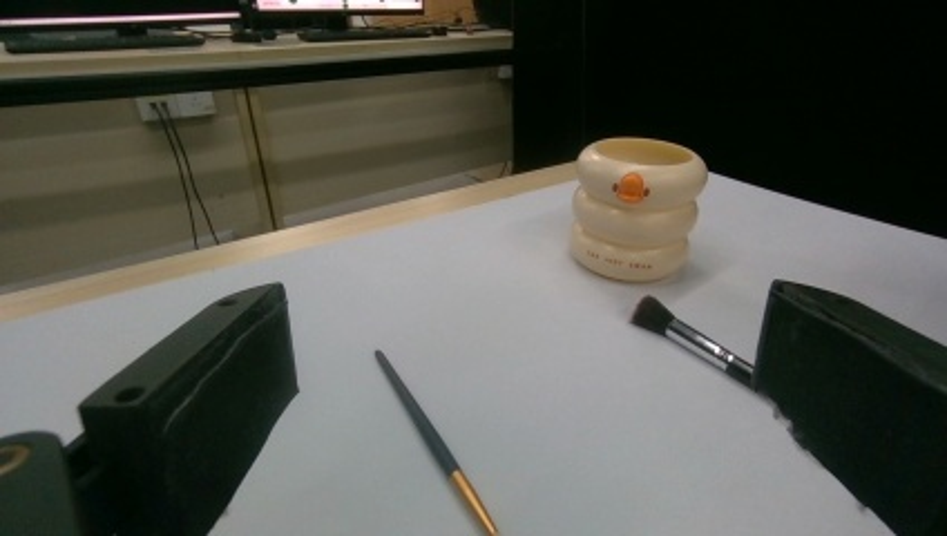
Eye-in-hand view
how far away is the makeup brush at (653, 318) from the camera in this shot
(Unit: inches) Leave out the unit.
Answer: 13
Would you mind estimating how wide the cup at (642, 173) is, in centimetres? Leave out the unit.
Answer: 10
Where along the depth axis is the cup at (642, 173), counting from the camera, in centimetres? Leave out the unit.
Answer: 35
